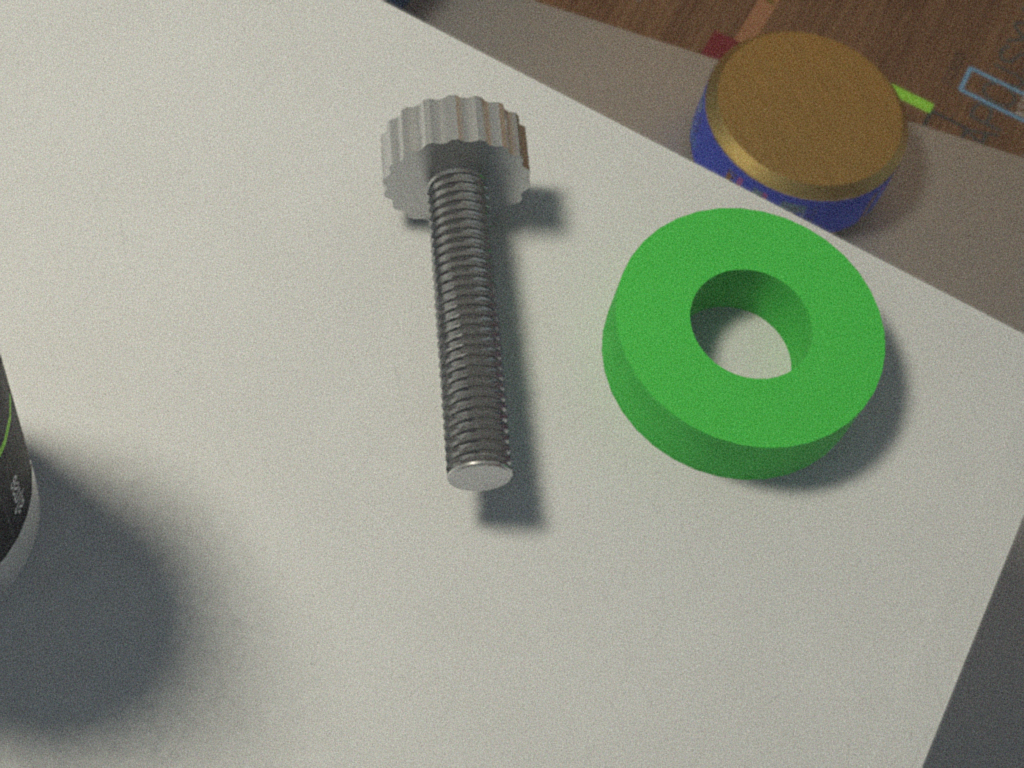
(1) Is the can at <801, 126> at a shallower depth than the bolt at <459, 191>?
Solution: No
(2) Report the depth value at the point at <894, 442>. Answer in centimeters. Leave out the unit.
Solution: 41.8
(3) Estimate how far from the lens the point at <825, 64> is. Answer in centimeters. Leave out the unit.
Solution: 66.1
(4) Give me the depth of the point at <766, 95>. Answer in centimeters. Leave out the unit.
Solution: 64.9
(5) From where this photo was taken, how far away is the point at <629, 289> (centimeters)? Leave out the unit.
Solution: 40.6
(6) Which is at a greater distance from the camera, the point at <387, 8> or the point at <398, 0>?
Solution: point at <398, 0>
(7) Tell me if the point at <923, 558> is nearer to the camera than 17 centimeters.
Solution: No
